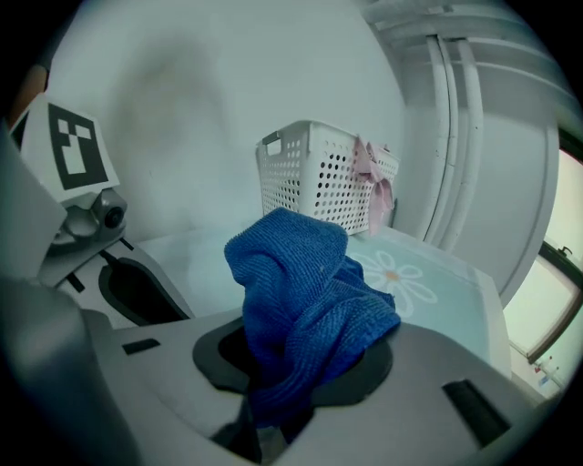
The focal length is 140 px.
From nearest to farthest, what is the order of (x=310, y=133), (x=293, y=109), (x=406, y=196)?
1. (x=310, y=133)
2. (x=293, y=109)
3. (x=406, y=196)

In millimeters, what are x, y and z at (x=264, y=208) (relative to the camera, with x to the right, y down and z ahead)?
(-86, -71, 411)

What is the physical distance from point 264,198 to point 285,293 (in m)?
0.364

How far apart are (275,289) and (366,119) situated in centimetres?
82.8

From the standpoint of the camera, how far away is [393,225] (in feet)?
3.310

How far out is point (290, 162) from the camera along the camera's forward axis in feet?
0.740

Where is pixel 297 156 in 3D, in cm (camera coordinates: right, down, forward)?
(0.7, -12.2, 20.4)

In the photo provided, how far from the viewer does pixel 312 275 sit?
0.065 metres

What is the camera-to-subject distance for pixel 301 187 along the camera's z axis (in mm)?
220

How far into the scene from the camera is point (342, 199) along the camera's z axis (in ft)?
0.844

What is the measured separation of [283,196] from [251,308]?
0.806ft

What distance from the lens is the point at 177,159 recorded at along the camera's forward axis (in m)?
0.265

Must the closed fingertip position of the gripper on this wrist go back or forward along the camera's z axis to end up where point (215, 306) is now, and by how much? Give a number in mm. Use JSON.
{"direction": "forward", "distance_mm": 41}

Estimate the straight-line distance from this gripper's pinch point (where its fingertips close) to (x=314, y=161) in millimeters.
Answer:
184

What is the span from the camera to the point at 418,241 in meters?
0.328

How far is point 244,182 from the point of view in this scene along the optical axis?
0.379m

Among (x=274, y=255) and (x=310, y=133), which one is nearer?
(x=274, y=255)

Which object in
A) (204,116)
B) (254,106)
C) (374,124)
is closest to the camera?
(204,116)

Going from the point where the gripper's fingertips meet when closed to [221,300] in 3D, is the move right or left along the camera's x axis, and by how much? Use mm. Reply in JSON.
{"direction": "left", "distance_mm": 85}

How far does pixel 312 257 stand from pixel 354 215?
276mm

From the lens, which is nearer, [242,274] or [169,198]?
[242,274]

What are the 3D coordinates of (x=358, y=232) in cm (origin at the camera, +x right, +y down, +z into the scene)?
(17.7, 0.1, 35.0)

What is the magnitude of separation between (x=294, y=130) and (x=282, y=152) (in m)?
0.056

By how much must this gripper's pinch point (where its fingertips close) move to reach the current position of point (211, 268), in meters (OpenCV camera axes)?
(-0.131, 0.008, 0.104)

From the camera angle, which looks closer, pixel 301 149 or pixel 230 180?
pixel 301 149

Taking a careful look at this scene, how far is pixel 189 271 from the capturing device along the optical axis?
0.644 ft

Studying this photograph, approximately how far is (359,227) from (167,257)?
1.491ft
